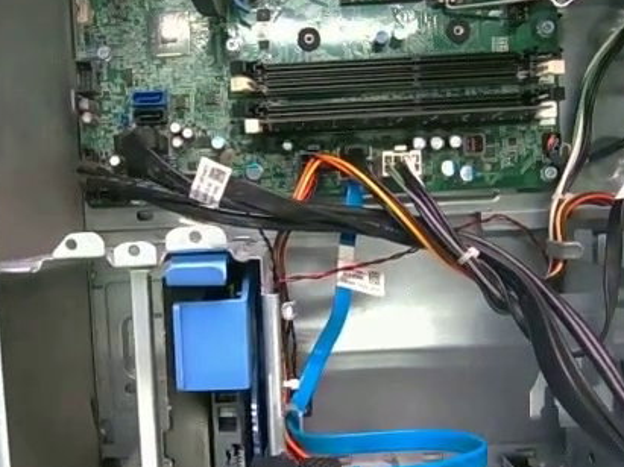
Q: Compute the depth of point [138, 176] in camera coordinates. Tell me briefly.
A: Estimated at 28.2 cm.
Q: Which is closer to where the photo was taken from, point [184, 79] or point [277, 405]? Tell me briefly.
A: Closer: point [277, 405]
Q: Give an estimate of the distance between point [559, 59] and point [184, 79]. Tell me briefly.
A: Around 18.2 cm.
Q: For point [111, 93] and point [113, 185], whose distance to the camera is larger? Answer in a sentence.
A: Point [111, 93] is more distant.
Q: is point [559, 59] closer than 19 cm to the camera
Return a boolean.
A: false
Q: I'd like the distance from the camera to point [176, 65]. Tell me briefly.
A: About 30.7 cm.
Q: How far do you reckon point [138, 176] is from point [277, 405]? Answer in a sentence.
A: My estimate is 14.5 cm.
